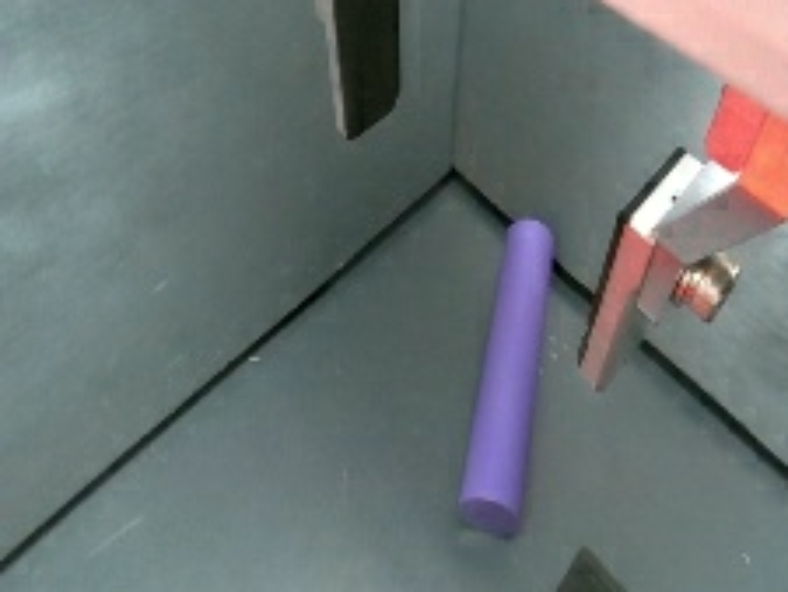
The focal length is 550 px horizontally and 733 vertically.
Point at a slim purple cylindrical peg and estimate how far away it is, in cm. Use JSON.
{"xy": [492, 492], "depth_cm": 27.0}
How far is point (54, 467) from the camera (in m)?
0.29
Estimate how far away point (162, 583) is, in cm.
28.1
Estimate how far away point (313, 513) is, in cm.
29.9
